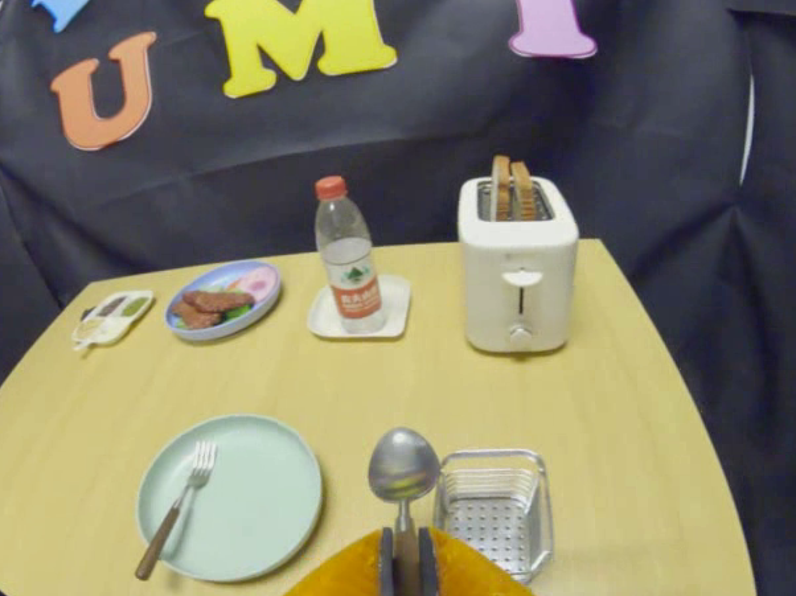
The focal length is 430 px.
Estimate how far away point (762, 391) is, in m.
0.614
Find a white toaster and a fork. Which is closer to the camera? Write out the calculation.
White toaster: pixel (518, 264), depth ≈ 39.2 cm
Fork: pixel (176, 510), depth ≈ 34.0 cm
Compare the depths: 34.0 < 39.2
Closer: fork
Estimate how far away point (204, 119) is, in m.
0.663
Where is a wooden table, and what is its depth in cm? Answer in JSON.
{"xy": [643, 497], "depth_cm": 32.9}
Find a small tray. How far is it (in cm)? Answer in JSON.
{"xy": [111, 319], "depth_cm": 64.4}
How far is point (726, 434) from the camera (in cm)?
72.8
